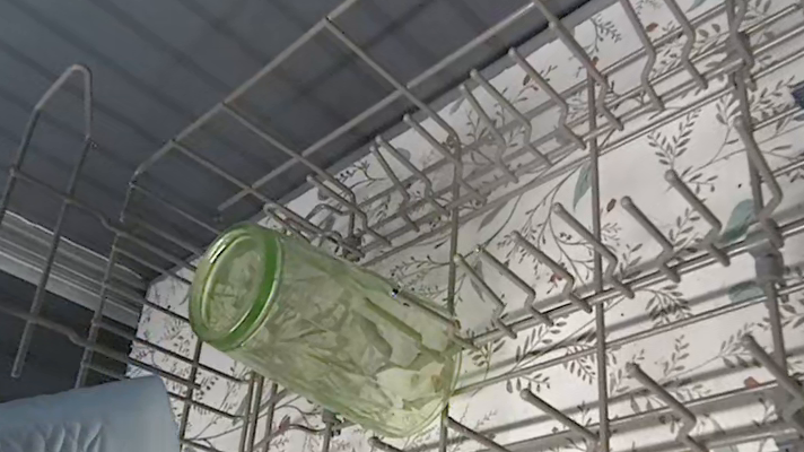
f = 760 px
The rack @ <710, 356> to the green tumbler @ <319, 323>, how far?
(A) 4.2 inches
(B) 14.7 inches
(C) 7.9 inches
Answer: (C)
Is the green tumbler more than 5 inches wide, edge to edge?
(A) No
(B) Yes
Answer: (A)
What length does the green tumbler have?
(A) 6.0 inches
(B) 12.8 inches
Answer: (A)
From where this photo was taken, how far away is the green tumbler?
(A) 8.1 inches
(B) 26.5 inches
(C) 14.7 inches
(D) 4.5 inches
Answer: (C)
